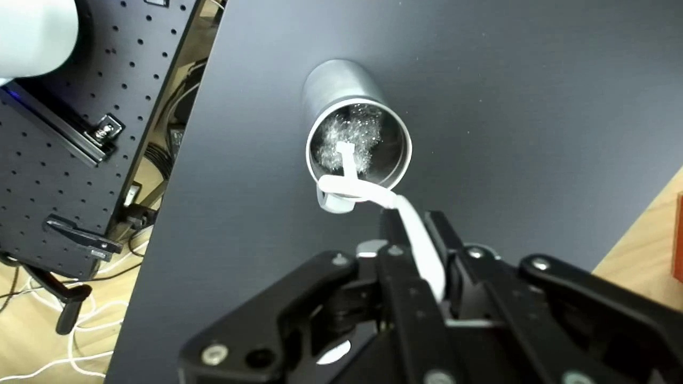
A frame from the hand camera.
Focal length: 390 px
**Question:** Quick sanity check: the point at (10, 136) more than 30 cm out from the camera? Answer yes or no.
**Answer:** Yes.

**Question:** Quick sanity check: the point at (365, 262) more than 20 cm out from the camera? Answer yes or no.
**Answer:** No.

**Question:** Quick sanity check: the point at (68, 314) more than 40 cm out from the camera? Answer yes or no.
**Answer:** Yes.

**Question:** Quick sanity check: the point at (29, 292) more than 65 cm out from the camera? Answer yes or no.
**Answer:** Yes.

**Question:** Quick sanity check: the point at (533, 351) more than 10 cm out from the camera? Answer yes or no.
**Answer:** No.

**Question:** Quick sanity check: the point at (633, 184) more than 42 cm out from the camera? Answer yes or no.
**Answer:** Yes.

